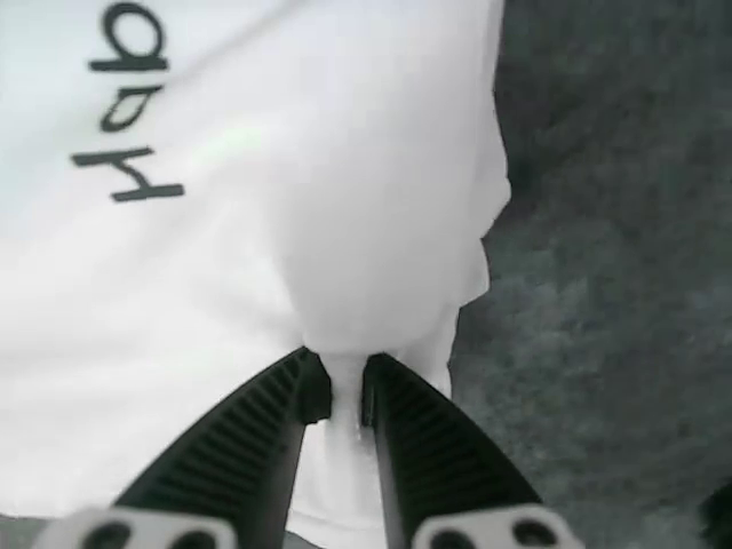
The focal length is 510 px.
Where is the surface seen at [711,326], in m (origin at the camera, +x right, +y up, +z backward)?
(0.101, -0.015, -0.156)

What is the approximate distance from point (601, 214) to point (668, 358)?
0.055m

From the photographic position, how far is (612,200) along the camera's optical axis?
5.53 inches

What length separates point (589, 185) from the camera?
13.9cm

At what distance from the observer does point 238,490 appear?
0.084 m

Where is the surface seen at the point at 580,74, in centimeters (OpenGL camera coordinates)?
(5.0, 4.9, -12.7)

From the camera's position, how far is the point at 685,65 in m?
0.126

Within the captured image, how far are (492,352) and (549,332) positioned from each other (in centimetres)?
1.8

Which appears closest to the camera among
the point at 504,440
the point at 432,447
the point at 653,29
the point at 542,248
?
the point at 432,447

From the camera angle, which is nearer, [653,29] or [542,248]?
[653,29]

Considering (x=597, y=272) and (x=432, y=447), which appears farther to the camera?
(x=597, y=272)

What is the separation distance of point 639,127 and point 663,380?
81 millimetres

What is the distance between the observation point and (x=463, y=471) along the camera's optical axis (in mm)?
90

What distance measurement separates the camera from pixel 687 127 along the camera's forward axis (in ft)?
0.434

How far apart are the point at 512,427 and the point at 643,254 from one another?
2.71 inches

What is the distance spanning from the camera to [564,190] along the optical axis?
0.457 feet

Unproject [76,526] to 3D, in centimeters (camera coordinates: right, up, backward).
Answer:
(-4.2, -3.5, -7.1)

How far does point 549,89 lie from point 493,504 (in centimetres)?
9.8

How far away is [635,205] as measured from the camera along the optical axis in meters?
0.141

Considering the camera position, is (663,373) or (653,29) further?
(663,373)

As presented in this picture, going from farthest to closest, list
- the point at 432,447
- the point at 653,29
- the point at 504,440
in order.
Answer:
the point at 504,440
the point at 653,29
the point at 432,447

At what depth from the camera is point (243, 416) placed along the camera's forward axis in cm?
10.0
